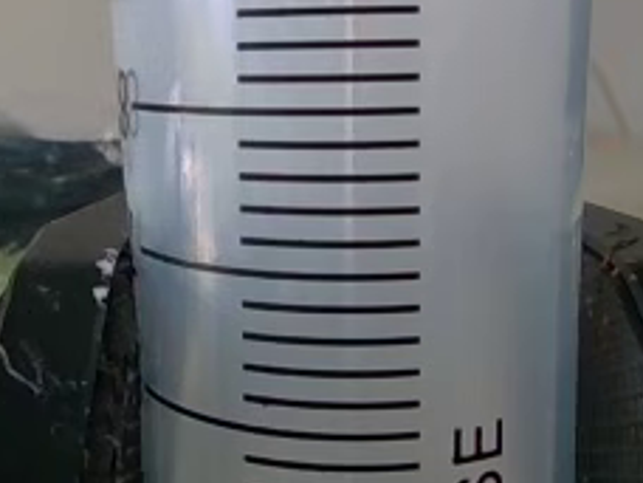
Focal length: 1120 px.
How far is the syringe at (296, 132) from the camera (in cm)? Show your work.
True size ≈ 3.2 cm
Edges: (122, 132), (582, 132)
Size in pixels = 582 - 122 = 460 px
Depth = focal length * true size / size in pixels = 1120 * 3.2 / 460 = 7.8 cm
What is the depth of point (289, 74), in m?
0.07
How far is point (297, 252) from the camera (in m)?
0.07
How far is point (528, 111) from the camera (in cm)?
7.3
